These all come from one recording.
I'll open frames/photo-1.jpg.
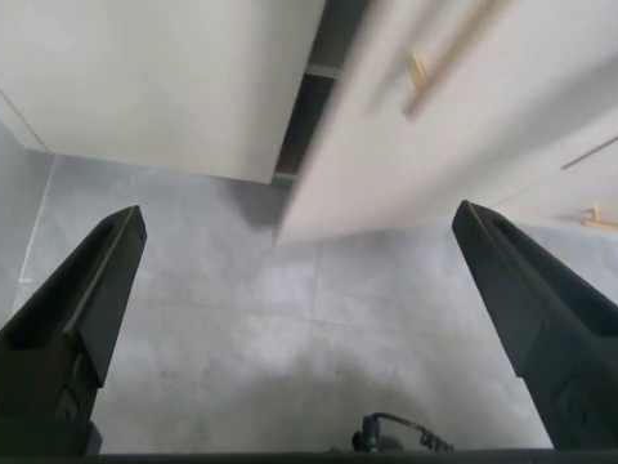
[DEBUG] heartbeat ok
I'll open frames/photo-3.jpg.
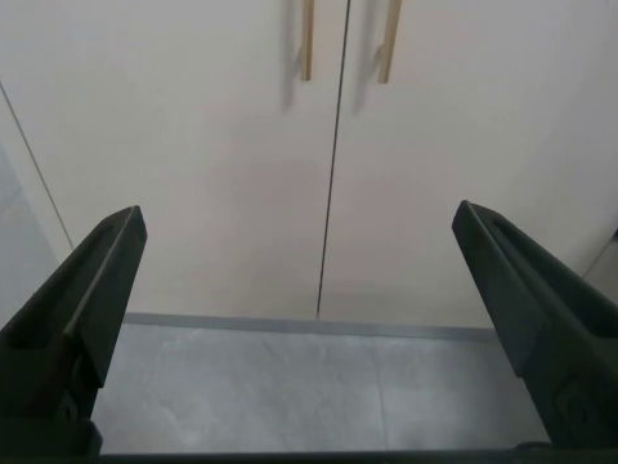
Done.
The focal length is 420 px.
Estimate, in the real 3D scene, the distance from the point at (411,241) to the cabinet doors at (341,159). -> It comes to 6.7 inches.
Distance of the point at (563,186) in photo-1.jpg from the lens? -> About 24.9 inches.
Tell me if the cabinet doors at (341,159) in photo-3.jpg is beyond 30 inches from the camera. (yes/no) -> No.
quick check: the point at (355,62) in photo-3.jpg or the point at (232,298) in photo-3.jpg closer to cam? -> The point at (355,62) in photo-3.jpg is the nearer one.
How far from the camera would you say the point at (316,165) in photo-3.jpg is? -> About 20.2 inches from the camera.
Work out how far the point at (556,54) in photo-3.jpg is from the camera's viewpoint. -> It's about 16.8 inches away.
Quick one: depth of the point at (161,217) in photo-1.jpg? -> Roughly 31.6 inches from the viewpoint.
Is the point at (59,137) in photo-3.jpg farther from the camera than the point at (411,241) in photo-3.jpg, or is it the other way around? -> The point at (411,241) in photo-3.jpg.
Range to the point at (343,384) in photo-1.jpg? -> Roughly 31.2 inches.
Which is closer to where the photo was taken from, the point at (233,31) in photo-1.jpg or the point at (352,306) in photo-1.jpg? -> The point at (233,31) in photo-1.jpg, I think.
